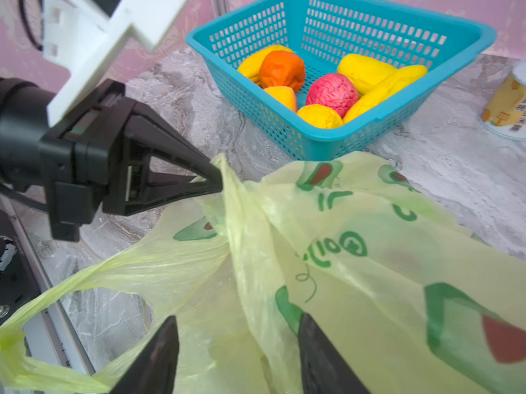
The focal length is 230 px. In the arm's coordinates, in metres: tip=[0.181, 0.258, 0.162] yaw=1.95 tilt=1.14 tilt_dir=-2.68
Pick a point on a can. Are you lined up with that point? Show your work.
Can: pixel (509, 121)
Spot straight below the gripper: (263, 361)
Gap right in the picture ≈ 0.332 m
Gap up in the picture ≈ 0.224 m
Picture right, in the arm's axes = (cos(yaw), sin(yaw)) = (cos(1.95), sin(1.95)) = (-0.370, 0.929)
Picture up, in the arm's axes = (-sin(yaw), cos(yaw)) = (-0.929, -0.370)
Move = gap right × picture right + gap up × picture up = 0.332 × (-0.370, 0.929) + 0.224 × (-0.929, -0.370) = (-0.331, 0.226) m
New position = tip + move = (0.181, 0.258) + (-0.331, 0.226) = (-0.150, 0.484) m
Distance to move = √((-0.331)² + 0.226²) = 0.401 m
Lined up (within 0.02 m)? 0.401 ≥ 0.02, so no
